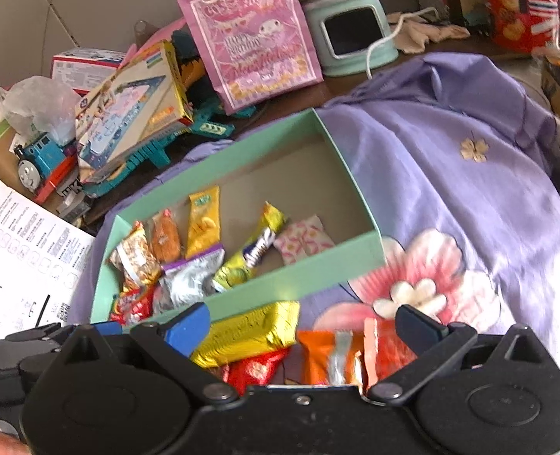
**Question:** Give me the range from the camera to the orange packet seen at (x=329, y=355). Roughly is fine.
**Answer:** 21 cm

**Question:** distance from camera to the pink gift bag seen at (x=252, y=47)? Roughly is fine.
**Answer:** 45 cm

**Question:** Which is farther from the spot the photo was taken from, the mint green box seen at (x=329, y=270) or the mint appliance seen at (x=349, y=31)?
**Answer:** the mint appliance

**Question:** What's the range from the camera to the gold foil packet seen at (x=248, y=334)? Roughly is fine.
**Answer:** 25 cm

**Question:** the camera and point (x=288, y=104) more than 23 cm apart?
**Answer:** yes

